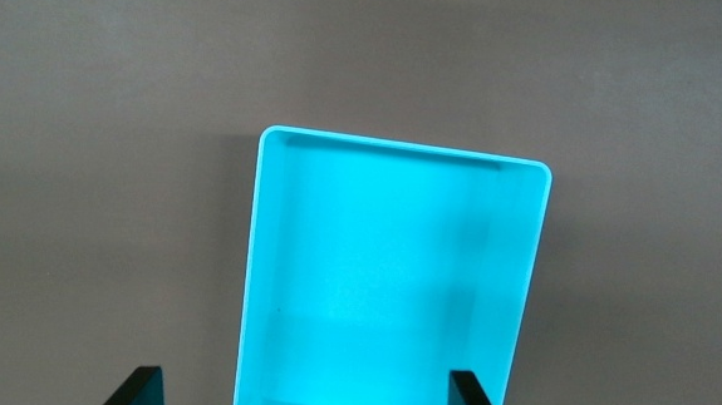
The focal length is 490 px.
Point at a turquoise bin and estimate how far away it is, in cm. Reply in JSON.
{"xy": [391, 258], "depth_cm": 49.8}
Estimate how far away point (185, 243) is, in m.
0.503
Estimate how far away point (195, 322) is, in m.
0.516
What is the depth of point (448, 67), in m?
0.471
